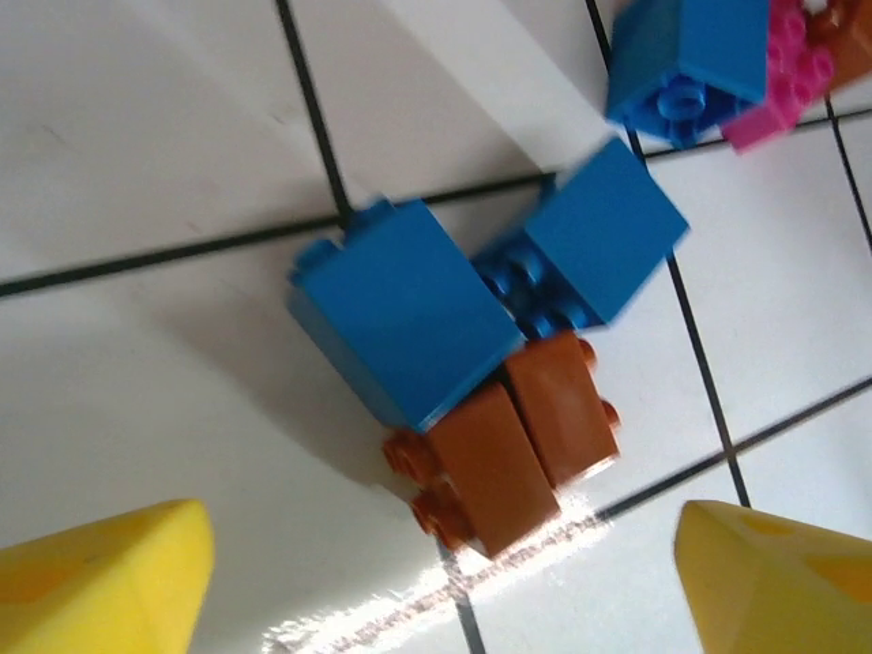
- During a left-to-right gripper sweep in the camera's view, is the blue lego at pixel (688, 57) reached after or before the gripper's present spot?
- after
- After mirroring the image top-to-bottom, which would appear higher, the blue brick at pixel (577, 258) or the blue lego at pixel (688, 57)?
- the blue brick
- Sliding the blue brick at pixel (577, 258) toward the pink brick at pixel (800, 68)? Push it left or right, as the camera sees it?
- right
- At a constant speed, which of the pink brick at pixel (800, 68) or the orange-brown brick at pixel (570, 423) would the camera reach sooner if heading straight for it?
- the orange-brown brick
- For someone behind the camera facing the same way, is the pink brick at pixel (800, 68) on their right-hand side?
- yes
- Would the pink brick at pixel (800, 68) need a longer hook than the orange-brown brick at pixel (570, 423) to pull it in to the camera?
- yes
